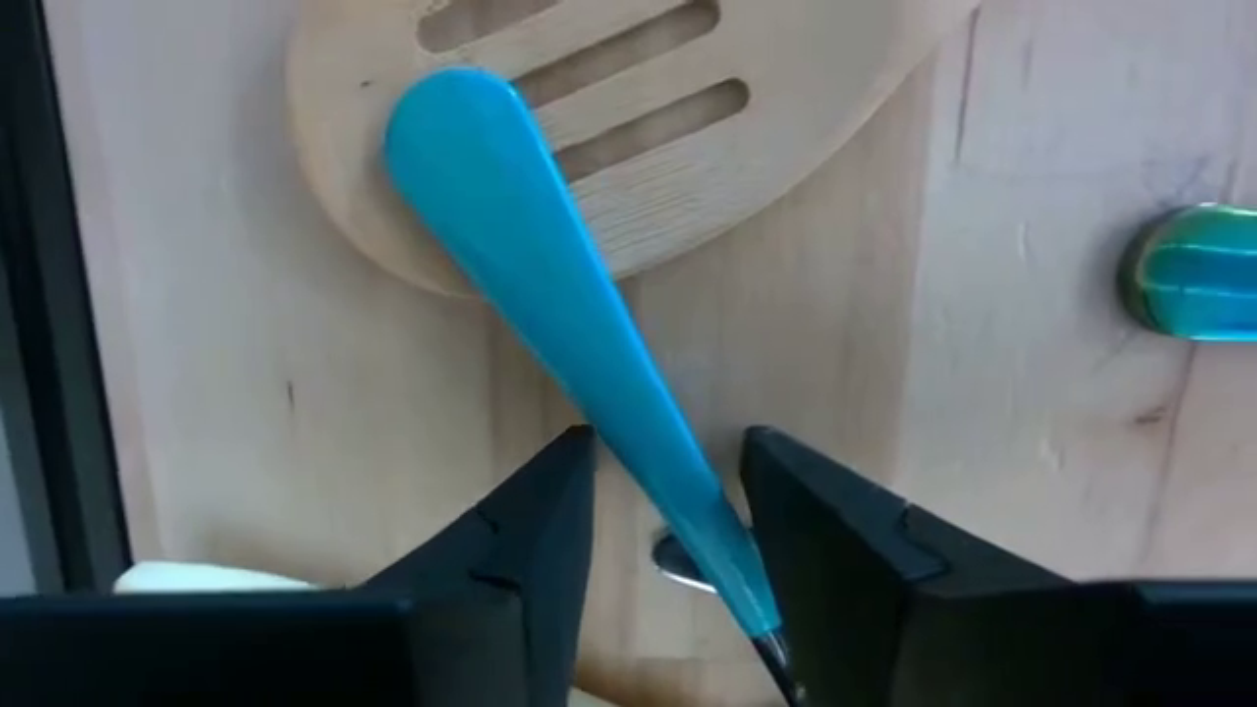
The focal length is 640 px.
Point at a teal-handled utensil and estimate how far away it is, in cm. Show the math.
Pixel: (1189, 275)
Endpoints: (1186, 207), (1186, 338)
Size in pixels = 338 - 207 = 131 px
True size ~ 1.8 cm
Distance = focal length * true size / size in pixels = 640 * 1.8 / 131 = 8.8 cm
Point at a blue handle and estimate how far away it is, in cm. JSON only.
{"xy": [531, 218], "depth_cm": 8.2}
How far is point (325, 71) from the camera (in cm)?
8.7
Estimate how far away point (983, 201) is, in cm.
9.2
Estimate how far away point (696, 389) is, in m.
0.097
